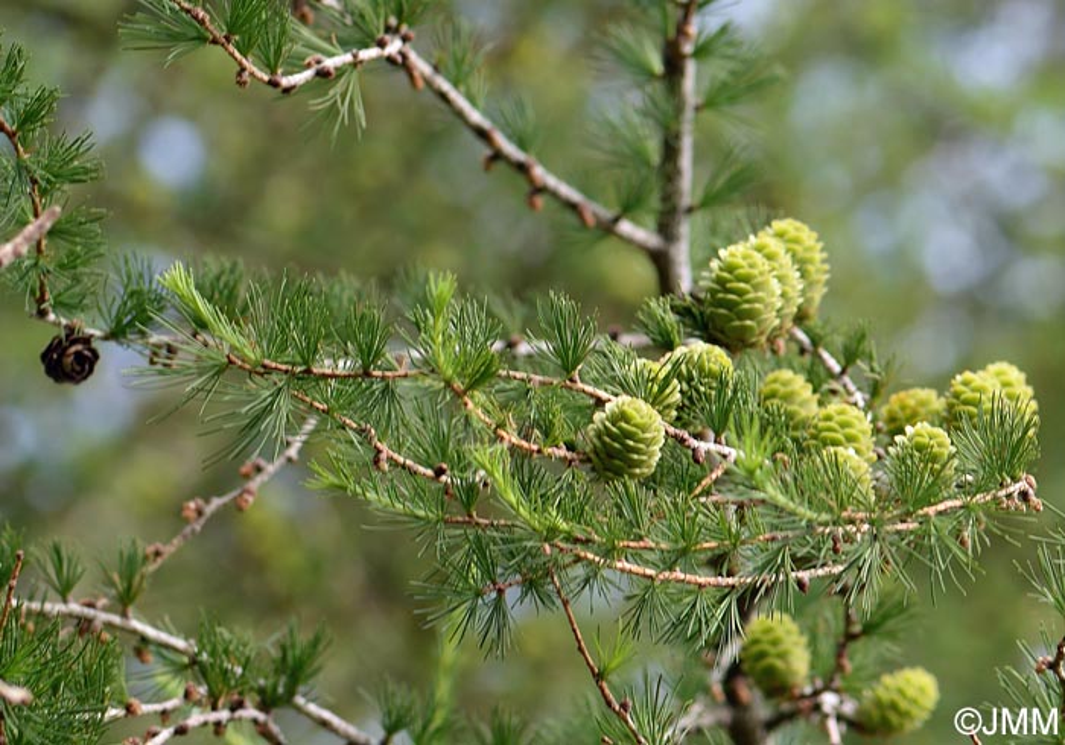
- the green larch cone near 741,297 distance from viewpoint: 49 centimeters
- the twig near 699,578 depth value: 44 centimeters
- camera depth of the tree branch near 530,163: 60 centimeters
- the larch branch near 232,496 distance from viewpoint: 55 centimeters
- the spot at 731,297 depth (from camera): 49 centimeters
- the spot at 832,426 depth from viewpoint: 47 centimeters
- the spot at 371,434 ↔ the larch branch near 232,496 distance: 11 centimeters
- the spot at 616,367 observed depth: 46 centimeters
